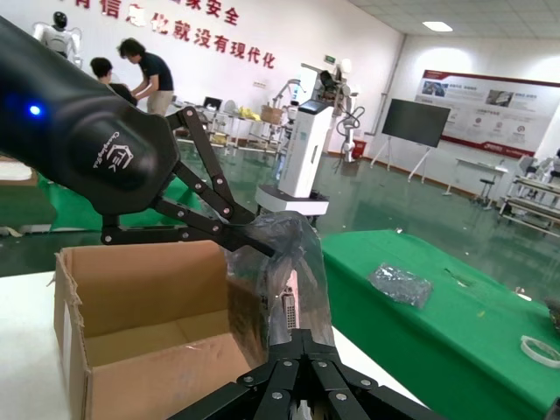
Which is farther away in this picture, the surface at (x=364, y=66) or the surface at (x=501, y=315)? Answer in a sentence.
The surface at (x=364, y=66), it's more distant.

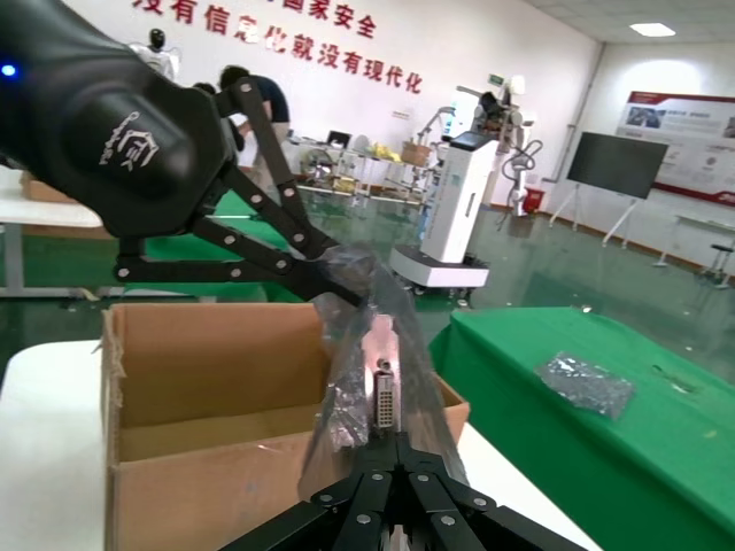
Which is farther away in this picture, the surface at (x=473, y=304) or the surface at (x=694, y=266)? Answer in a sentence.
The surface at (x=694, y=266), it's more distant.

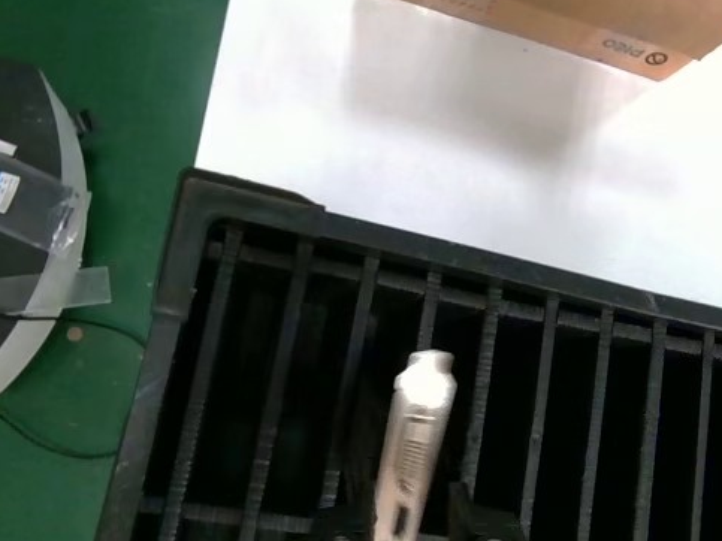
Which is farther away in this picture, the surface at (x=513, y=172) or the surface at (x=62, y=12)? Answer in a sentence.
The surface at (x=62, y=12), it's more distant.

